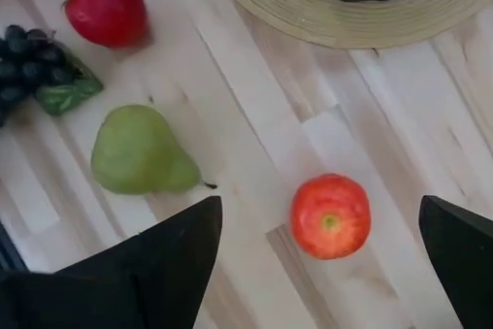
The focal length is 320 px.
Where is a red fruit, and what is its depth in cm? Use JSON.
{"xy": [331, 215], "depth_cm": 25.8}
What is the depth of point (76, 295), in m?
0.046
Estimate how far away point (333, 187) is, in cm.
26.5
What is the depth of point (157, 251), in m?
0.067
